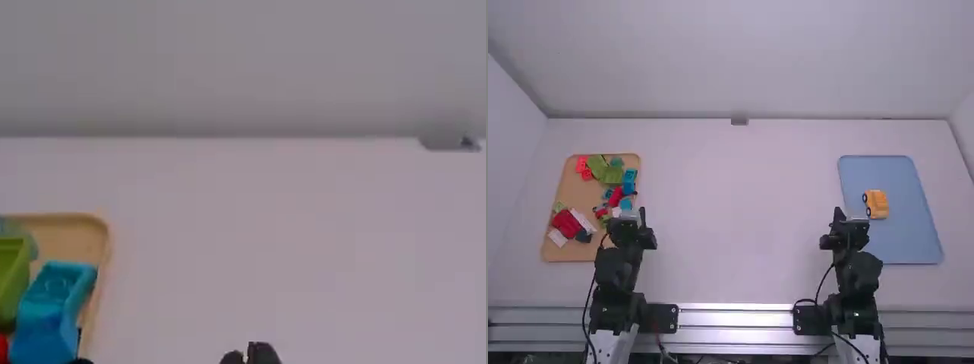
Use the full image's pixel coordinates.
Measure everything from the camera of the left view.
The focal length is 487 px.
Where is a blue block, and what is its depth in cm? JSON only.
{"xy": [43, 322], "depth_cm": 29.8}
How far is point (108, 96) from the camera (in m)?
0.560
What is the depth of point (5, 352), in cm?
27.8
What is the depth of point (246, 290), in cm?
36.2
